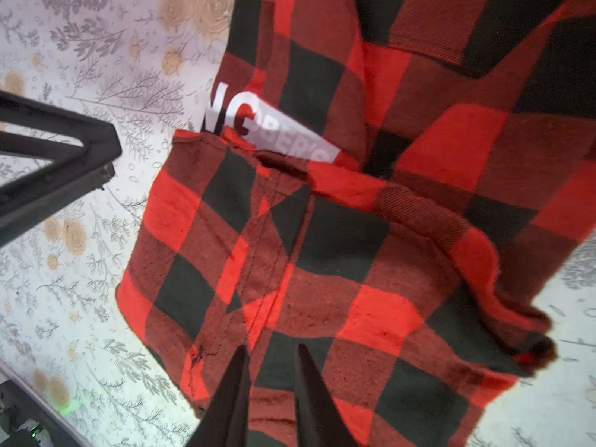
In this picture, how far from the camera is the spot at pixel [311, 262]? The depth of the spot at pixel [311, 262] is 132 millimetres.
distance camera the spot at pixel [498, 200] Relative to the camera, the spot at pixel [498, 200] sits at a depth of 135 millimetres.
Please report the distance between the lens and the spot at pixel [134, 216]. The spot at pixel [134, 216] sits 231 millimetres from the camera.
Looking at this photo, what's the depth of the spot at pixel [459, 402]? In camera coordinates, the spot at pixel [459, 402] has a depth of 143 millimetres.
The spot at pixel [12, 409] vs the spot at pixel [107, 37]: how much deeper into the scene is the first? The spot at pixel [12, 409] is farther from the camera than the spot at pixel [107, 37] by 78 millimetres.
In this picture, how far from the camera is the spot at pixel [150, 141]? Looking through the camera, the spot at pixel [150, 141] is about 217 millimetres away.
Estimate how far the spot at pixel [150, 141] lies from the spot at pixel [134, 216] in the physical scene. The straight-line distance between the spot at pixel [134, 216] and the spot at pixel [150, 141] is 71 millimetres.
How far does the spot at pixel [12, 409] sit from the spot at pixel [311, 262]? distance from the spot at pixel [311, 262] to the spot at pixel [12, 409] is roughly 464 millimetres
